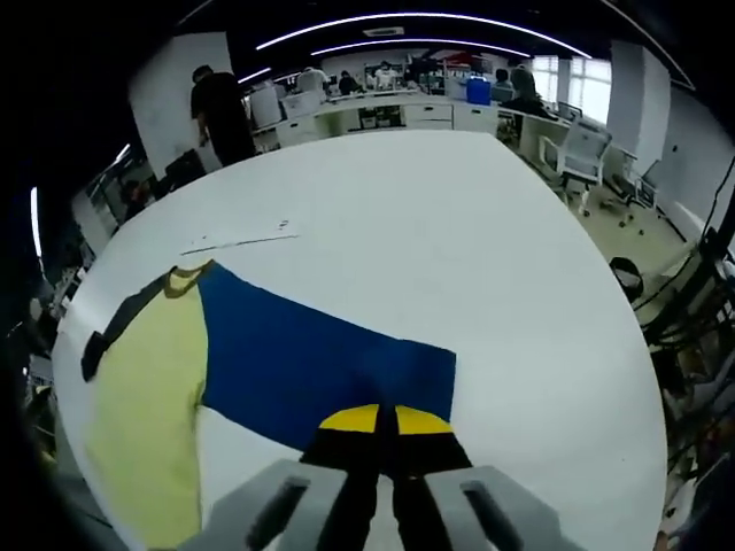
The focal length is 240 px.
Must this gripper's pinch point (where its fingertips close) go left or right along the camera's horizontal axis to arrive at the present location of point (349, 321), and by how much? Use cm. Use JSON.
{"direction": "left", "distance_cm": 4.0}

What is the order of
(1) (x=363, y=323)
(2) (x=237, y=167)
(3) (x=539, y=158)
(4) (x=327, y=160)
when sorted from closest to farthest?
(1) (x=363, y=323), (4) (x=327, y=160), (2) (x=237, y=167), (3) (x=539, y=158)

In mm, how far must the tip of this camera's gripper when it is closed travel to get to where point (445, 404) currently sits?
50

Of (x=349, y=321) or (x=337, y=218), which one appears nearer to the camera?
(x=349, y=321)

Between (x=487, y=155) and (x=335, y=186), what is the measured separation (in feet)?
1.273

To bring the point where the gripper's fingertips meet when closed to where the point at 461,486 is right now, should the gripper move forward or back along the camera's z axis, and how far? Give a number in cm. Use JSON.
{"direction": "back", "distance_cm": 7.7}

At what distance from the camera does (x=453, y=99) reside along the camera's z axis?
1730mm

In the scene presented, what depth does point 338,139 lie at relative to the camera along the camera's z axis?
2.331ft

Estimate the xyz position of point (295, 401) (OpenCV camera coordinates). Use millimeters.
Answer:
(-68, 87, 173)

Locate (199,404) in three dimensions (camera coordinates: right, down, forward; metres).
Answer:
(-0.179, 0.111, 0.171)

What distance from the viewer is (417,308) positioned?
22.6cm

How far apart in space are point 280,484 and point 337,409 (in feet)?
0.417

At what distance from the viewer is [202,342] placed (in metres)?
0.216

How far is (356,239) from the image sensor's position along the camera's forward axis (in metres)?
0.308

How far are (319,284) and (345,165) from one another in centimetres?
37.4

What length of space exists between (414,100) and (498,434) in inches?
95.39

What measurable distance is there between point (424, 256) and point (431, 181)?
0.211m

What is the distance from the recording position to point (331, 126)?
1.997 m

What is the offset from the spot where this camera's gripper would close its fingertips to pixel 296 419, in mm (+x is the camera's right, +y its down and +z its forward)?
(-77, 44, 35)

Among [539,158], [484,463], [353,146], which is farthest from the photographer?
[539,158]

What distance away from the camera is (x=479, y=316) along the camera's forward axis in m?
0.211

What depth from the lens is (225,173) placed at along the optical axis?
2.360ft

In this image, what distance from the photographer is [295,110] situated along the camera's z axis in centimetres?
158.0

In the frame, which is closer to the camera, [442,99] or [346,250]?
[346,250]

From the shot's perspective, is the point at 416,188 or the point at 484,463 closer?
the point at 484,463

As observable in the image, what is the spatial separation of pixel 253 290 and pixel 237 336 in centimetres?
6.5

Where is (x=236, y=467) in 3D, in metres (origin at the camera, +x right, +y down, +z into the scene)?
(-0.122, 0.148, 0.136)
